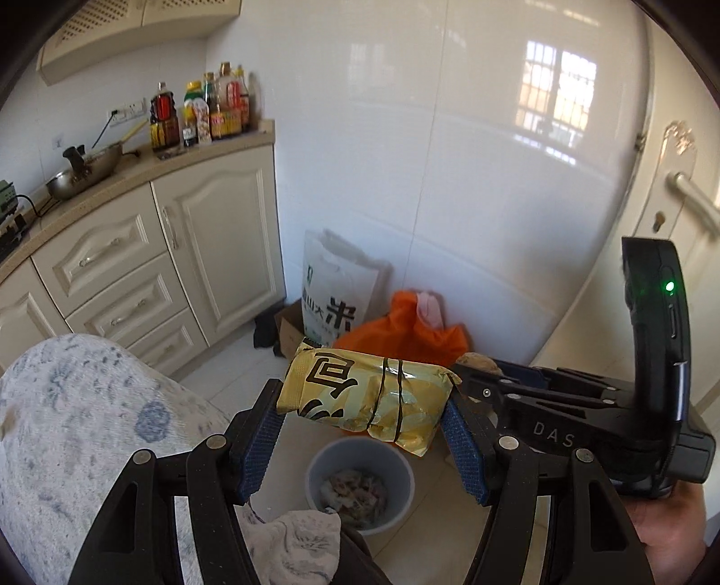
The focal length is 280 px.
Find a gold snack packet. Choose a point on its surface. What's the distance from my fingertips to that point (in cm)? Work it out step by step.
Where the fingertips would meet: at (360, 388), depth ≈ 13.1 cm
Gold snack packet: at (351, 390), depth ≈ 10.5 cm
Ahead = object depth - fingertip depth = 10.5 - 13.1 = -2.6 cm
Right of the fingertips ≈ -0.4 cm
Down from the fingertips ≈ -0.6 cm
Straight-line distance = √(ahead² + right² + down²) = √((-2.6)² + (-0.4)² + (-0.6)²) = 2.7 cm
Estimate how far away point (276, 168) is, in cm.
82.3
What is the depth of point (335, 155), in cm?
66.2
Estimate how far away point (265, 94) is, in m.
0.661
